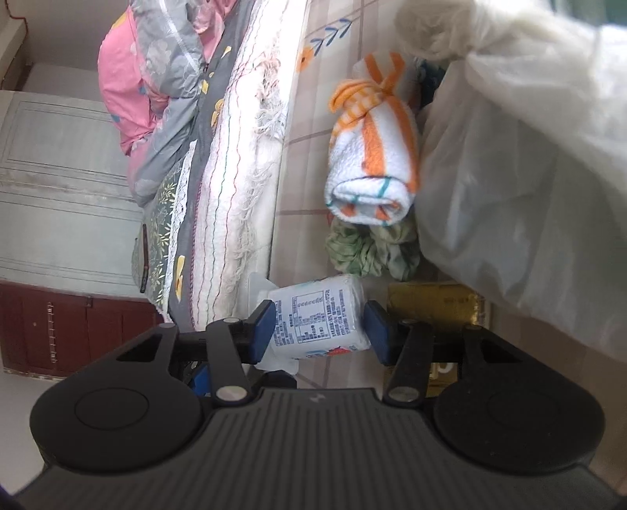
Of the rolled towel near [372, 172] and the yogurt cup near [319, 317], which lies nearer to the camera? the rolled towel
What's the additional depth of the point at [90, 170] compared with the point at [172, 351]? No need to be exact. 1.96 meters
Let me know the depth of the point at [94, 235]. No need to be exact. 2.06 meters
